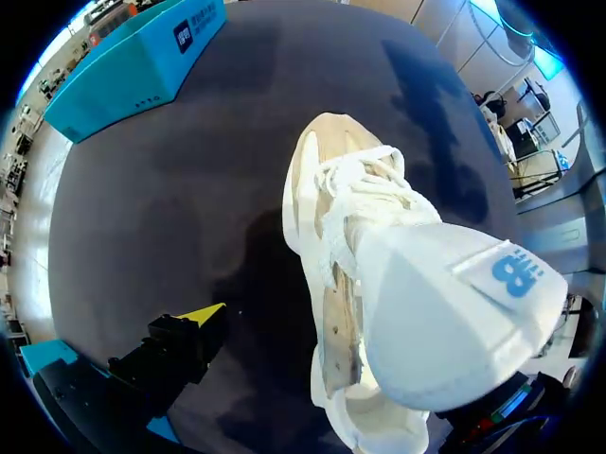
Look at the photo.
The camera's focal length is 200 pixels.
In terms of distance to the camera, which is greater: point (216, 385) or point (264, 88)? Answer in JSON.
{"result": "point (264, 88)"}
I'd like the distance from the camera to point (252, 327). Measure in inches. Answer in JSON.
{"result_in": 6.5}
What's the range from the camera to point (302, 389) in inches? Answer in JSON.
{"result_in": 6.2}
